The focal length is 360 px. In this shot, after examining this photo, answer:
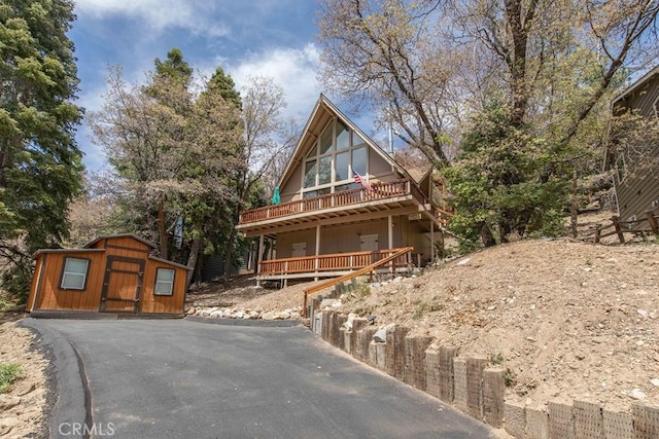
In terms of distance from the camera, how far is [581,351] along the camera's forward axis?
4.36 m

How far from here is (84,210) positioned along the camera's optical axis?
19.0m

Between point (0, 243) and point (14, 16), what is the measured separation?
30.7 feet

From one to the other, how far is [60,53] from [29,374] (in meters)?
16.7

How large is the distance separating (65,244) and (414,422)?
20.3m

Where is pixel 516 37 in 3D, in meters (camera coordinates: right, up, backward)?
(6.30, 6.14, -12.16)

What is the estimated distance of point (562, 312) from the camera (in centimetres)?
520

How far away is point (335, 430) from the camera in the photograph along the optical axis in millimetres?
3969

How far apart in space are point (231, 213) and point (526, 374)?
21392mm

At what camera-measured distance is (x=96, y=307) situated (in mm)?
13039

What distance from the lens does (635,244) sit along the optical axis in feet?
28.1

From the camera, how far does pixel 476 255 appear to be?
10328mm

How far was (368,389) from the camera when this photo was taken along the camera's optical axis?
5273 millimetres

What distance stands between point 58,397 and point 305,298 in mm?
6981

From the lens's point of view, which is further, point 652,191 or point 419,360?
point 652,191

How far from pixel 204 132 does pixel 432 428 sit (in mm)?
18745

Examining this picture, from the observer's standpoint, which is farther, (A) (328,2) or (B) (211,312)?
(A) (328,2)

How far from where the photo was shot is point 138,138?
17.9 m

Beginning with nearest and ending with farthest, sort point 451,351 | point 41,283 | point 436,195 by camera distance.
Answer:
1. point 451,351
2. point 41,283
3. point 436,195

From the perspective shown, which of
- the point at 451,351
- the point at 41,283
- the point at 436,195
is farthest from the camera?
the point at 436,195

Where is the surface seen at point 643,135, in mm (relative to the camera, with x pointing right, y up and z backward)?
(9229, 2485, -10617)

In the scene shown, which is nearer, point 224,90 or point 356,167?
point 356,167

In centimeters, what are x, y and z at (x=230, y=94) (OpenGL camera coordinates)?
(-688, 870, -2498)
